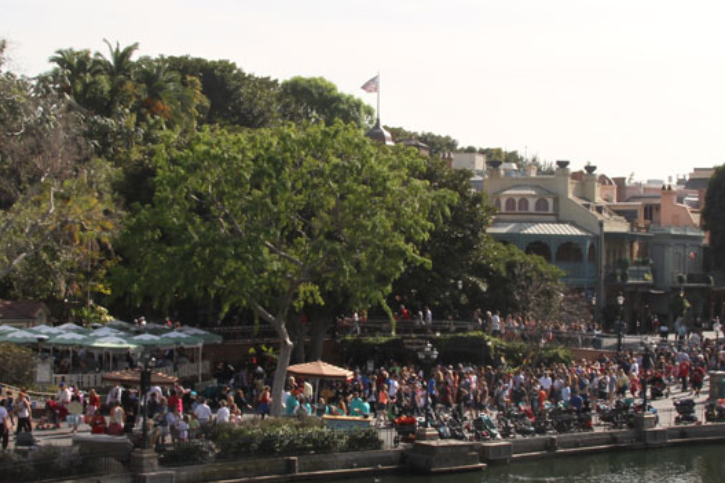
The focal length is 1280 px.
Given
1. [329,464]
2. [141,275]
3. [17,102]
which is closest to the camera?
[329,464]

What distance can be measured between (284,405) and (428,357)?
12454 millimetres

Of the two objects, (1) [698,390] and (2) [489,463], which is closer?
(2) [489,463]

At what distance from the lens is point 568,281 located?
7322 cm

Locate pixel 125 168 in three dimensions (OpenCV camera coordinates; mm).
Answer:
(-8910, -2748, 48144)

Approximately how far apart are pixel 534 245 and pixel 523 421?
3612cm

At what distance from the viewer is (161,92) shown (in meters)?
61.3

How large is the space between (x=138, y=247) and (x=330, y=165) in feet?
26.0

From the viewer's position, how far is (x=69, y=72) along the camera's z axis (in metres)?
61.5

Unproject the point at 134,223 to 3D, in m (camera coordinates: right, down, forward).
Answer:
(-7.34, -0.58, 41.13)

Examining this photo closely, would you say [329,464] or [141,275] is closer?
[329,464]

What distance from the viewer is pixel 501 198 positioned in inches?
3033

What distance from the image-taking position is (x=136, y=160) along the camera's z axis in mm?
48102

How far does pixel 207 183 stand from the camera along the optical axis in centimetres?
3665

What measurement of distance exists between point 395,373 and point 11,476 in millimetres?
18907

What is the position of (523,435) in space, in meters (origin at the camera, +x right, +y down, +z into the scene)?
(4.80, 5.78, 38.30)

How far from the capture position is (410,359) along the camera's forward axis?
48.7 m

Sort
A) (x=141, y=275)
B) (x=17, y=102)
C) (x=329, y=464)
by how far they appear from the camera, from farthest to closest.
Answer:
(x=17, y=102) → (x=141, y=275) → (x=329, y=464)

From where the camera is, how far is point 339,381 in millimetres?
42771

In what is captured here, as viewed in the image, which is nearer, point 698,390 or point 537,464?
point 537,464

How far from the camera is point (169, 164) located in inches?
1663

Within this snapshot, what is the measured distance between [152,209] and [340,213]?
264 inches

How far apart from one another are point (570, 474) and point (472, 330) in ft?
49.3
